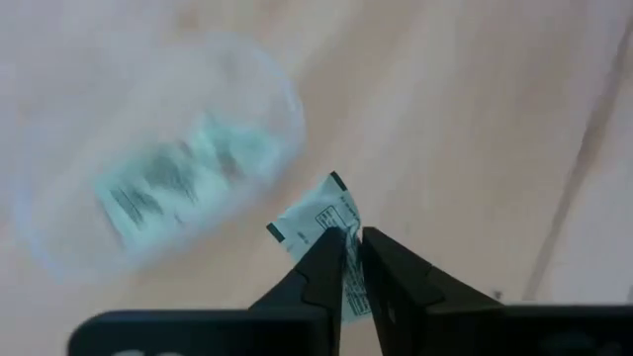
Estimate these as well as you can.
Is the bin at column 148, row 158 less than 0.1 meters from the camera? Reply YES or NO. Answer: NO
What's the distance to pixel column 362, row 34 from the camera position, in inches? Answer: About 9.0 inches
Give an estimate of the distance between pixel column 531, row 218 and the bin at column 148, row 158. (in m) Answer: About 0.231 meters
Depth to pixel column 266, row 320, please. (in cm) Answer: About 3.5 centimeters
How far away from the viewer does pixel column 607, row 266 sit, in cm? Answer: About 17.3 centimeters
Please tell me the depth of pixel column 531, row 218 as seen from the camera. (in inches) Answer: About 7.2 inches
